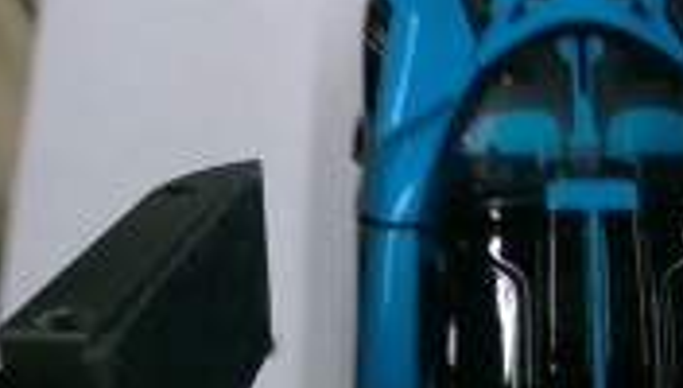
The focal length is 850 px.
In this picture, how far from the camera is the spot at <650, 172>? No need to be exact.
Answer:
111 mm
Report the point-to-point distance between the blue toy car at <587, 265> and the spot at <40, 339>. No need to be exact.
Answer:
63 mm
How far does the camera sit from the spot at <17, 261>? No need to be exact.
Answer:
157 mm
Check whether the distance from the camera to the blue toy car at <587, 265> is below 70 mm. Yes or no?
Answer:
no
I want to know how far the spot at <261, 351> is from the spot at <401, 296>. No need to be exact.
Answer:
24 mm
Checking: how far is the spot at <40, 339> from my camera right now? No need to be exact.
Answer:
67 mm
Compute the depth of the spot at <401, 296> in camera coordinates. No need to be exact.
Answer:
115 mm
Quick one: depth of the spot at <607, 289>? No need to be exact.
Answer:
101 mm
